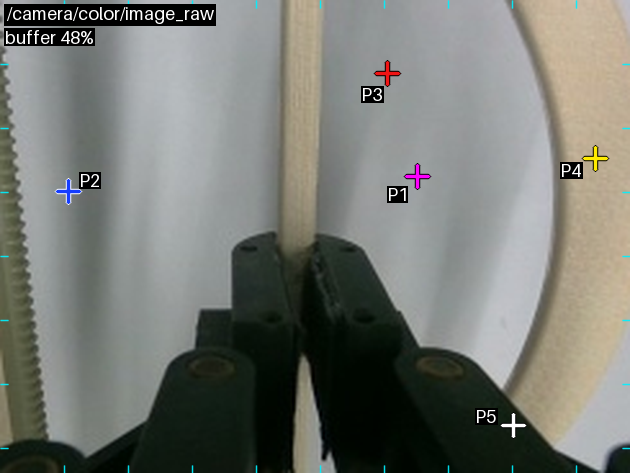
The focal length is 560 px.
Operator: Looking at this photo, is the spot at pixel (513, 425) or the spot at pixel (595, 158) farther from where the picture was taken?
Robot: the spot at pixel (595, 158)
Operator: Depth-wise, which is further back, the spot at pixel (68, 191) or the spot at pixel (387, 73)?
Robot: the spot at pixel (387, 73)
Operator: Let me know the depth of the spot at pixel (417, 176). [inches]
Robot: 6.9 inches
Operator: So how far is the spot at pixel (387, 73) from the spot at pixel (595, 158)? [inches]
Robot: 3.4 inches
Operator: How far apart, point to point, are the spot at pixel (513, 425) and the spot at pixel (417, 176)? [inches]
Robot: 4.7 inches
